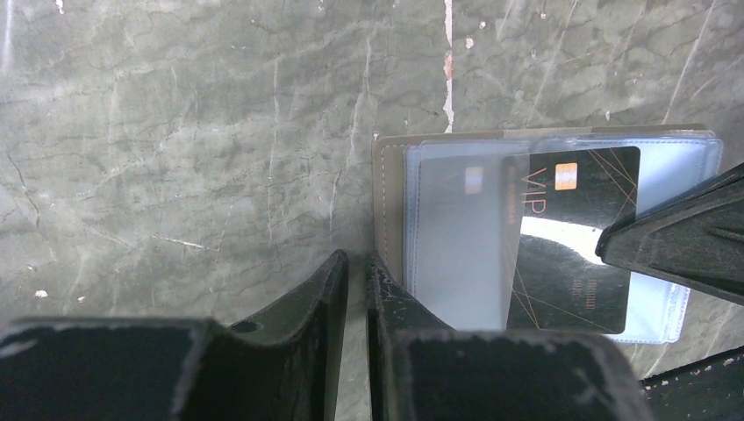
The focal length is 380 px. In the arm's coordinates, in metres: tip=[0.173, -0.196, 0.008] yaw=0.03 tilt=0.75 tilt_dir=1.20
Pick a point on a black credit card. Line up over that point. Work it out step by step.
Black credit card: pixel (570, 254)
Where the gripper would land: (351, 253)
Offset right in the picture: about 0.091 m
Offset up in the picture: about -0.003 m
Picture right, in the arm's axes = (cos(yaw), sin(yaw)) = (cos(0.03), sin(0.03)) = (1.000, 0.030)
Picture up, in the arm's axes = (-sin(yaw), cos(yaw)) = (-0.030, 1.000)
Move = offset right * picture right + offset up * picture up = 0.091 * (1.000, 0.030) + (-0.003) * (-0.030, 1.000) = (0.091, 0.000) m
Goal = tip + move = (0.173, -0.196) + (0.091, 0.000) = (0.264, -0.196) m
Length of the move = sqrt(0.091^2 + 0.000^2) = 0.091 m
Already lined up (within 0.02 m)? 0.091 >= 0.02, so no
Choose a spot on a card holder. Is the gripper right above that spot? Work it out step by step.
Card holder: pixel (391, 202)
Where the gripper would land: (351, 253)
Offset right in the picture: about 0.017 m
Offset up in the picture: about 0.021 m
Picture right, in the arm's axes = (cos(yaw), sin(yaw)) = (cos(0.03), sin(0.03)) = (1.000, 0.030)
Picture up, in the arm's axes = (-sin(yaw), cos(yaw)) = (-0.030, 1.000)
Move = offset right * picture right + offset up * picture up = 0.017 * (1.000, 0.030) + 0.021 * (-0.030, 1.000) = (0.016, 0.022) m
Goal = tip + move = (0.173, -0.196) + (0.016, 0.022) = (0.189, -0.174) m
Length of the move = sqrt(0.016^2 + 0.022^2) = 0.027 m
Lined up (within 0.02 m)? 0.027 >= 0.02, so no
